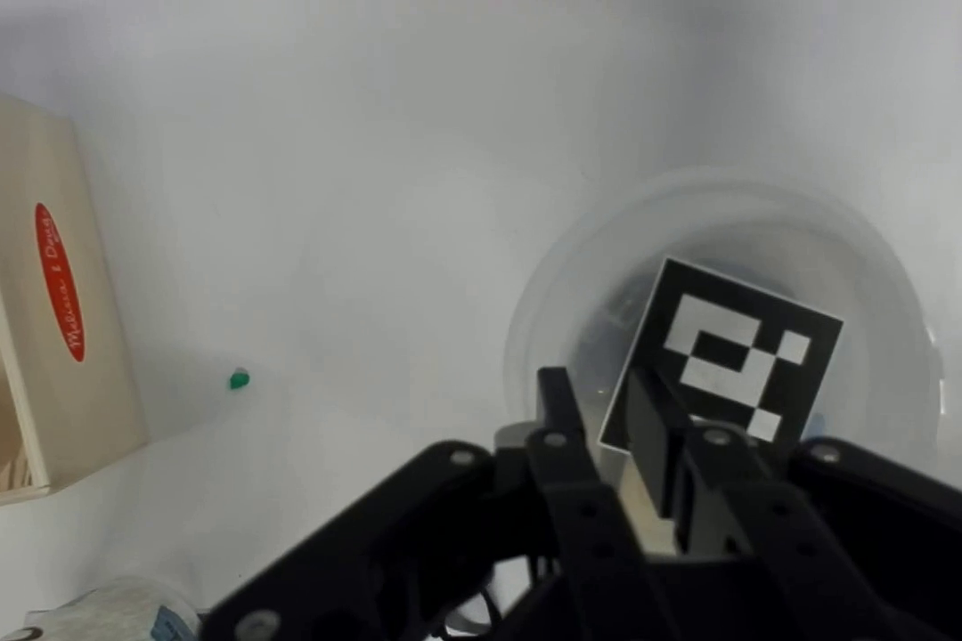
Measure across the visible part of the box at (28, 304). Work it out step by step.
True size ≈ 13.7 cm
Edges: (28, 103), (28, 499)
Size in pixels = 499 − 103 = 396 px
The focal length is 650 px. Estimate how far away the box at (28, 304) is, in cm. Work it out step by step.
Depth = focal length × true size ÷ size in pixels = 650 × 13.7 ÷ 396 = 22.5 cm
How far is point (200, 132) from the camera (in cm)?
25.8
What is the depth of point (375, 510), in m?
0.105
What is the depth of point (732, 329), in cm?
18.2
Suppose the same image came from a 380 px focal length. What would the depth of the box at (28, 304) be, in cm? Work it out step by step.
Depth = focal length × true size ÷ size in pixels = 380 × 13.7 ÷ 396 = 13.1 cm
